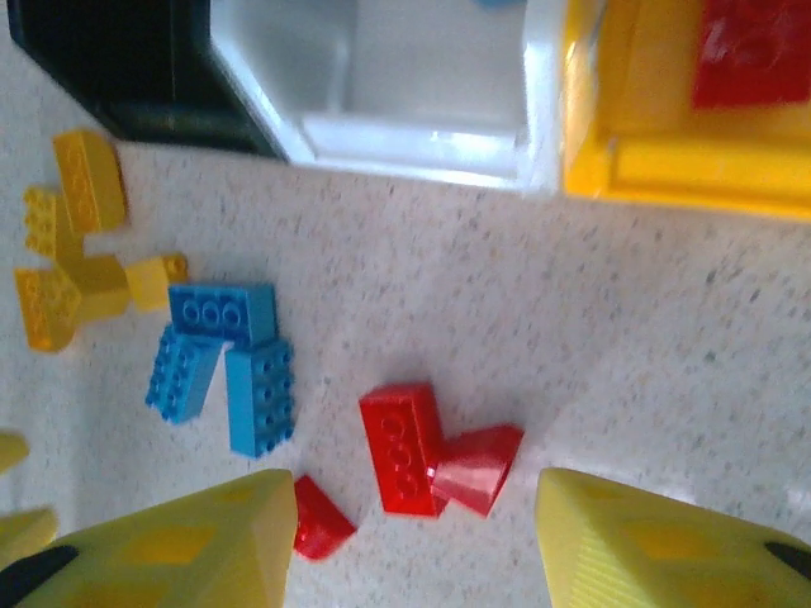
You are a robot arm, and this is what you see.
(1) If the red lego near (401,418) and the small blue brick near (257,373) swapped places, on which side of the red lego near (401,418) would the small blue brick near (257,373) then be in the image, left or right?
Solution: right
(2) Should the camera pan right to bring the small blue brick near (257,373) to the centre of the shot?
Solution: no
